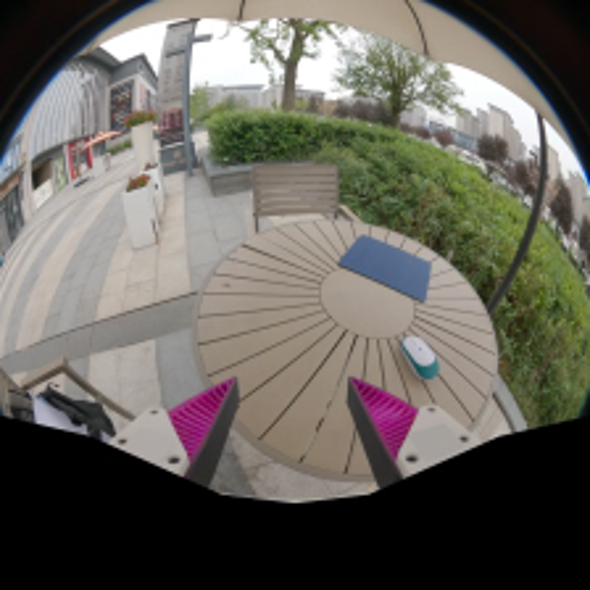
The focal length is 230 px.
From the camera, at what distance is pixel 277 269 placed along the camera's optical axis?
1.915 ft

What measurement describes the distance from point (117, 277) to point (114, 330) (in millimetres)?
616

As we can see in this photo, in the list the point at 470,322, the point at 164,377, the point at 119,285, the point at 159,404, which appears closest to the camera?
the point at 470,322

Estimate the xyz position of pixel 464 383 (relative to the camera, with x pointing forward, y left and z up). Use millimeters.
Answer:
(358, -359, -189)

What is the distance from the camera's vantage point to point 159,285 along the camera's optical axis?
158.3 cm

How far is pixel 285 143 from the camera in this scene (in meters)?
2.91

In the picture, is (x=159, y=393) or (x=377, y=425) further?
(x=159, y=393)

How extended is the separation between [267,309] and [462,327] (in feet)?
1.59

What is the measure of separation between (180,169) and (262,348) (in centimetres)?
479.6

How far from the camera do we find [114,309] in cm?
136.0

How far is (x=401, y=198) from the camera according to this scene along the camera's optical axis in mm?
1995

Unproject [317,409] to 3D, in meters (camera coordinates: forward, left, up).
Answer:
(0.338, -0.035, -0.186)

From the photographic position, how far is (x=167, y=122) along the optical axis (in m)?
3.03

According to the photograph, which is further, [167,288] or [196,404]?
[167,288]

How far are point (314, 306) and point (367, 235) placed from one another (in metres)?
0.39

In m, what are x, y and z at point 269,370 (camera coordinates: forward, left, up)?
(0.386, 0.044, -0.132)

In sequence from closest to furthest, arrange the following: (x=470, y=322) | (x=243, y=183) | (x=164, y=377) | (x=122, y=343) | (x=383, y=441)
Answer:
(x=383, y=441) → (x=470, y=322) → (x=164, y=377) → (x=122, y=343) → (x=243, y=183)

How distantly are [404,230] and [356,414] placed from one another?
7.123 ft

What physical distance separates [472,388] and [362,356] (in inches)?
10.80

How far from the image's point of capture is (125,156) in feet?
15.20

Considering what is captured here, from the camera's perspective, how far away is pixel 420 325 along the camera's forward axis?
47.4cm

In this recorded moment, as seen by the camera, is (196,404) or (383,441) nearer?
(383,441)

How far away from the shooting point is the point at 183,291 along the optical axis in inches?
61.77
